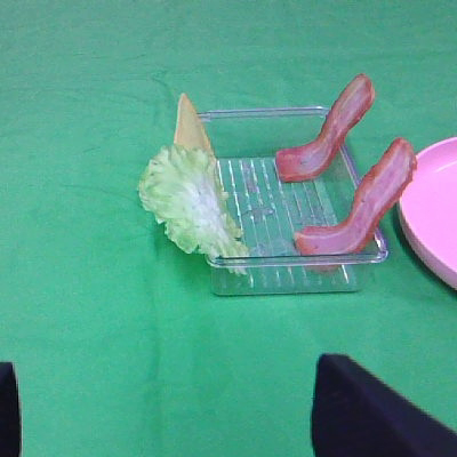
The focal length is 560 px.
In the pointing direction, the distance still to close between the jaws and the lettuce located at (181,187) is 328 mm.
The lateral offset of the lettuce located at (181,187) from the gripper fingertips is 20 mm to the right.
